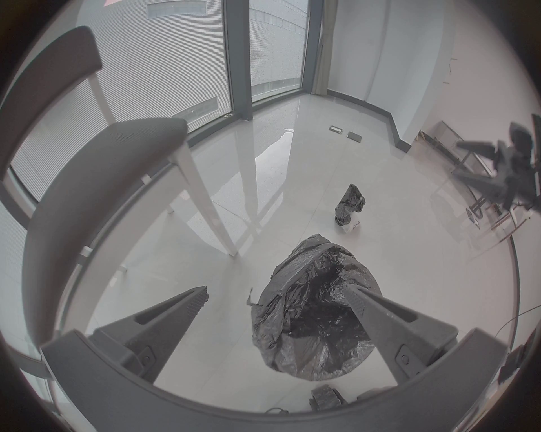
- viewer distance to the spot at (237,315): 0.40 meters
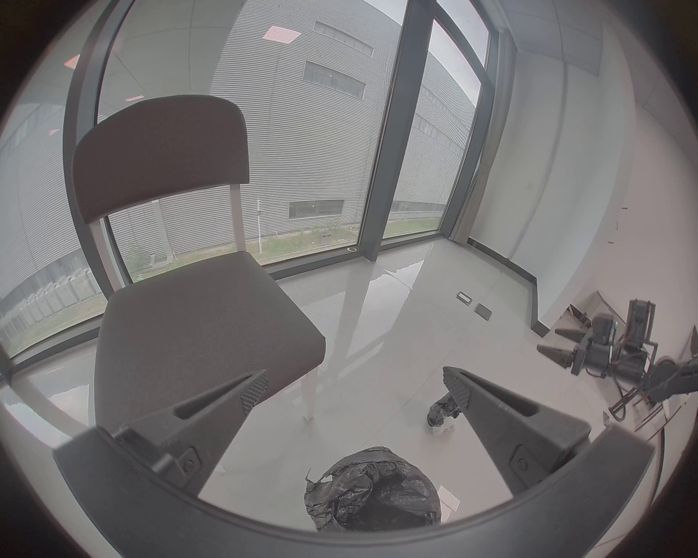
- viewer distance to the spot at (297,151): 0.79 meters
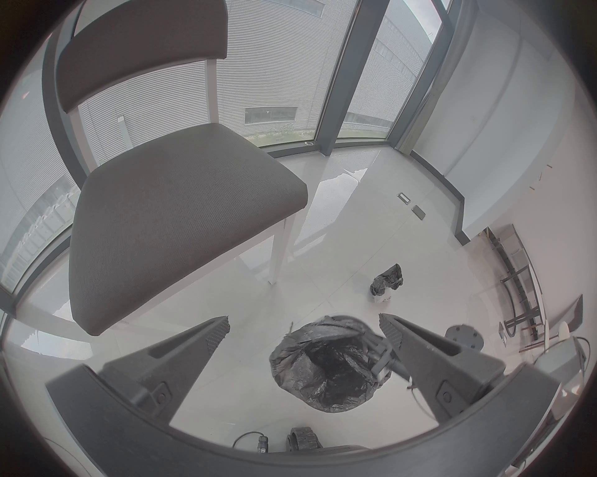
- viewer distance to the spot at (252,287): 0.57 meters
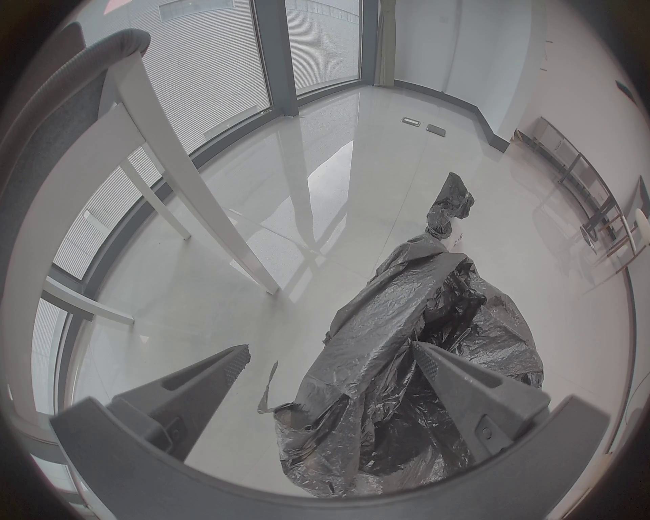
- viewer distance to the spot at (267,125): 0.85 meters
